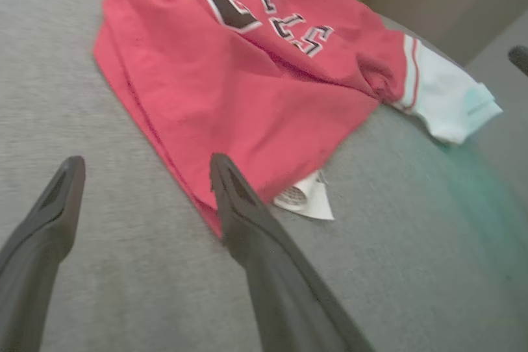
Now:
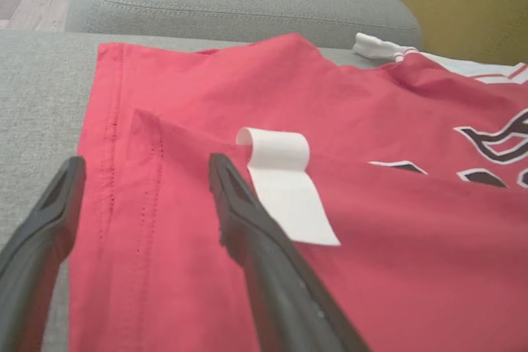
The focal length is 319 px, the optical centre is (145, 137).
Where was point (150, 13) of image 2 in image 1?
out of view
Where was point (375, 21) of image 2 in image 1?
out of view
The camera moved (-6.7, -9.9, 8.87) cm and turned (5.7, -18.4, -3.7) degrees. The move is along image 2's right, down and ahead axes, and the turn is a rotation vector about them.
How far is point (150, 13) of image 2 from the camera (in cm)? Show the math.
In image 1: out of view, so can't triangulate
Estimated depth ≈ 41.3 cm
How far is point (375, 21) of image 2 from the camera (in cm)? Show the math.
In image 1: out of view, so can't triangulate
Estimated depth ≈ 45.3 cm
